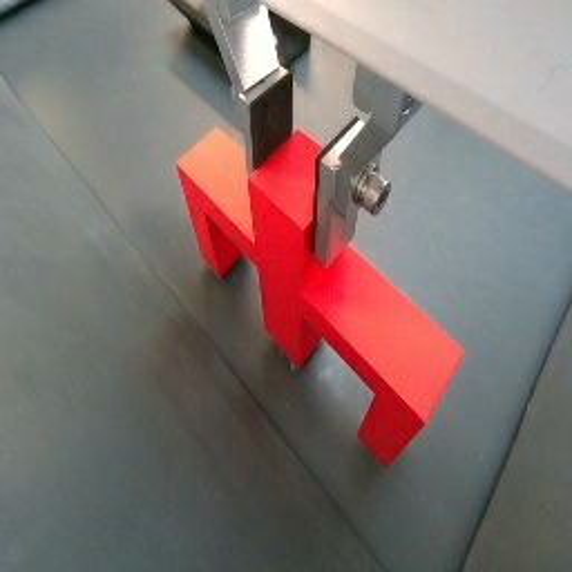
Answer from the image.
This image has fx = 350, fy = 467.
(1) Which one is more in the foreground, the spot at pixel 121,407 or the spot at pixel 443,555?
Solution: The spot at pixel 121,407.
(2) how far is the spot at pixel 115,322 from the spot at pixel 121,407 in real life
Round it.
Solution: 5 centimetres.
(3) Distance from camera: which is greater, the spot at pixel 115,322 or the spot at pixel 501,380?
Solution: The spot at pixel 501,380.
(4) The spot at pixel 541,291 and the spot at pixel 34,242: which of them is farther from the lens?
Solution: The spot at pixel 541,291.
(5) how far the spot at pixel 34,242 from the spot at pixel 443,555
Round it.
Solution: 26 centimetres.
